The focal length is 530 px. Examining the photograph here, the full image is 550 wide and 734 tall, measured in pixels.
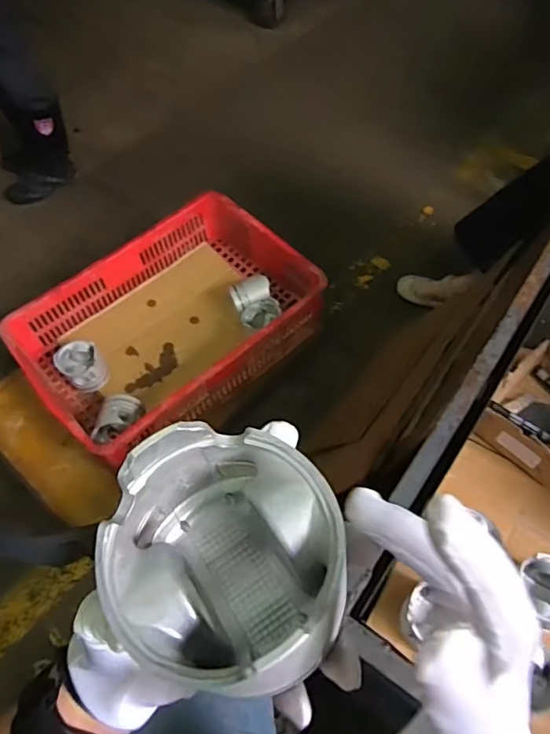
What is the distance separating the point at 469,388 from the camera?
56.7 cm

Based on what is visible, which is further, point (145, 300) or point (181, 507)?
point (145, 300)

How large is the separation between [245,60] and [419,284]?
5.074 ft

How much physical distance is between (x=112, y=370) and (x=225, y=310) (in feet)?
0.988

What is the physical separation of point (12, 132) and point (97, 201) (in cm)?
35.1

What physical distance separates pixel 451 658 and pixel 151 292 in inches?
50.29

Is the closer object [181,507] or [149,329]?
[181,507]

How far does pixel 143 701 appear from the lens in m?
0.278

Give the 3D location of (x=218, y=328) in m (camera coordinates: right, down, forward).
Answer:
(-0.135, -0.094, 1.287)

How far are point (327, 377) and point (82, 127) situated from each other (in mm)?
1521

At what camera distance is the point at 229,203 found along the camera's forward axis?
1.229 metres

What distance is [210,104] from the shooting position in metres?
2.311

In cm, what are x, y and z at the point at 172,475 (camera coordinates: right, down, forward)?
(-4.4, 4.7, 23.1)

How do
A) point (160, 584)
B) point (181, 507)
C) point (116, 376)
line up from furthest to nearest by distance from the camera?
1. point (116, 376)
2. point (181, 507)
3. point (160, 584)

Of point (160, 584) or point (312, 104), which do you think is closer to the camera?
point (160, 584)

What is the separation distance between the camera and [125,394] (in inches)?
46.40

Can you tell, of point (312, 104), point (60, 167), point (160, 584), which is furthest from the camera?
point (312, 104)

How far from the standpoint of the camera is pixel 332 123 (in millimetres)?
2481

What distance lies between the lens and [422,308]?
139.8 cm

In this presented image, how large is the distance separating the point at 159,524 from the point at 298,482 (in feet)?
0.250

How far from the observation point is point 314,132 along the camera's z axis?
7.577ft

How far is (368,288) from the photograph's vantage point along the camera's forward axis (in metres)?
1.536

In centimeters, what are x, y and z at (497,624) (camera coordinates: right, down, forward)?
(7.5, 8.7, 18.0)
